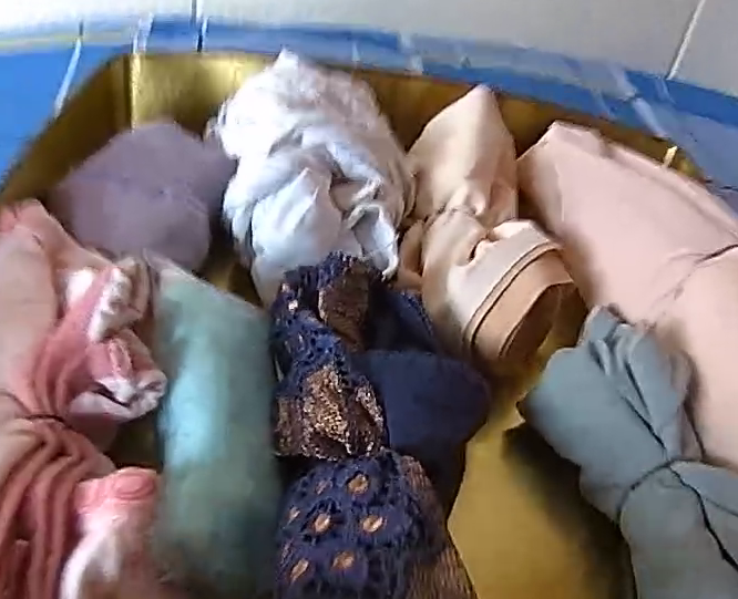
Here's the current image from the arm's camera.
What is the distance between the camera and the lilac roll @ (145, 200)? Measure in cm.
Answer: 23.4 cm.
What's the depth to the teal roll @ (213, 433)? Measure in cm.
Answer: 17.3 cm.
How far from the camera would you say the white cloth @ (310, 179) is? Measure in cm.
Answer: It's about 23.4 cm away.
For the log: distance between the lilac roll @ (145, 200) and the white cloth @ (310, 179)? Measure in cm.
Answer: Roughly 5.9 cm in a straight line.
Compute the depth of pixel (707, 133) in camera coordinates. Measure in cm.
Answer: Approximately 49.6 cm.
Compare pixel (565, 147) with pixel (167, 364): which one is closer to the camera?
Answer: Pixel (167, 364), I think.
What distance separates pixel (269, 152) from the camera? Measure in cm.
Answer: 24.0 cm, roughly.
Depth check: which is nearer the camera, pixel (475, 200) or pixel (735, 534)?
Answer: Pixel (735, 534) is closest.
